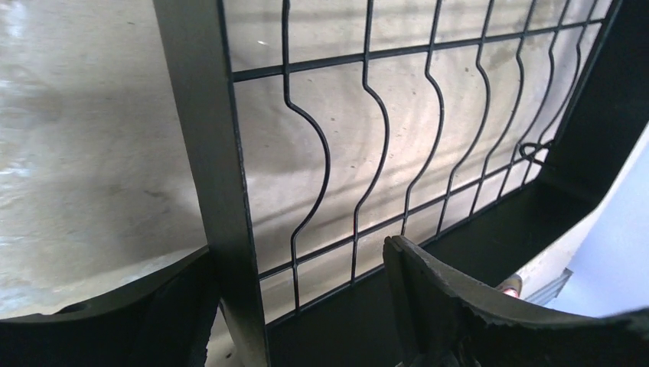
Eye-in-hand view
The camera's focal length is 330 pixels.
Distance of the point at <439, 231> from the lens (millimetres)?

270 mm

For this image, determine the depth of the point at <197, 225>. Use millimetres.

144 mm

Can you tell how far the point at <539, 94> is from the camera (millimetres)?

262 mm

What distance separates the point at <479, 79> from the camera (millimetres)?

208 mm

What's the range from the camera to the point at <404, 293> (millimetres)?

128 mm

